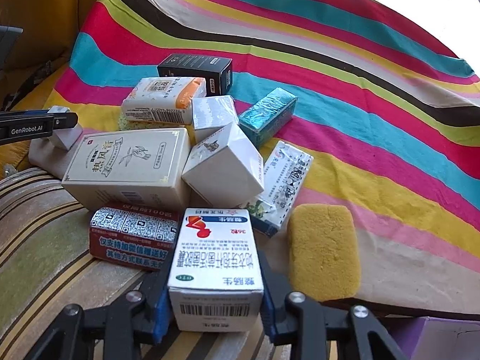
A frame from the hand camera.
Prompt: Can you estimate how wide the white medicine box at (216, 288) actually is, in mm? A rough figure will do.
Response: 40mm

Prompt: Which would the camera see as farther away: the teal box at (265, 117) or the white medicine box at (216, 288)?
Response: The teal box

